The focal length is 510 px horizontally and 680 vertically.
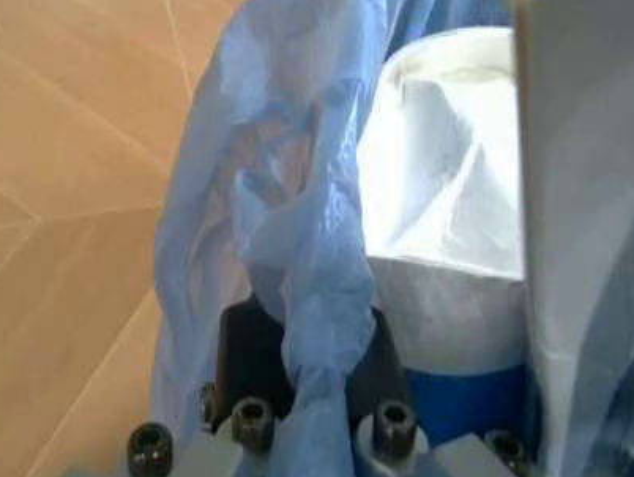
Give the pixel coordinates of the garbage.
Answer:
(443, 195)

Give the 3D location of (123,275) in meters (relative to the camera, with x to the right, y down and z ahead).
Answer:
(-0.206, 0.029, 0.522)

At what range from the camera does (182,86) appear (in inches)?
27.39

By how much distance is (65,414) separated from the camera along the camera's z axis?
43.3cm

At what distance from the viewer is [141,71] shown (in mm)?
690

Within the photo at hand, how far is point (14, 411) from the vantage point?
1.381 feet

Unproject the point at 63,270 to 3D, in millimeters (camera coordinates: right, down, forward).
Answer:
(-265, 25, 505)

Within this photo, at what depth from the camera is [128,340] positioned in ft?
1.600

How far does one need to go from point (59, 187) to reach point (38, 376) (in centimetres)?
18.5

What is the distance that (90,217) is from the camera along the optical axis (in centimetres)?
54.8

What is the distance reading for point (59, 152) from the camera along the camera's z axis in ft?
1.910

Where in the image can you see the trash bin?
(272,226)

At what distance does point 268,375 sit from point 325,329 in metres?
0.015

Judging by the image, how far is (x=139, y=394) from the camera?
0.463m

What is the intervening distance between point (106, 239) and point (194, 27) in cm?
33.3

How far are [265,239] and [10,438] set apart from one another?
0.403 meters
